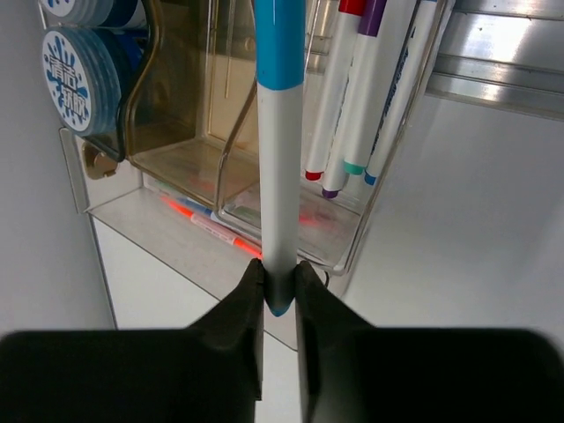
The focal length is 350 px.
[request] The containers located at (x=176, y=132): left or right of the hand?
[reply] left
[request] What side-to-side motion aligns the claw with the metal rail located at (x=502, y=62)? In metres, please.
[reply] right 0.104 metres
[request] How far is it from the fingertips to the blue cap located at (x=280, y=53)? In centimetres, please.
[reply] 9.0 centimetres
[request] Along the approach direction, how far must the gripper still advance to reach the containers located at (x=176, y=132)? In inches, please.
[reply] 5.0 inches
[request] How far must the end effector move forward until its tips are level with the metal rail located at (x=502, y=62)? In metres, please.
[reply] 0.078 metres
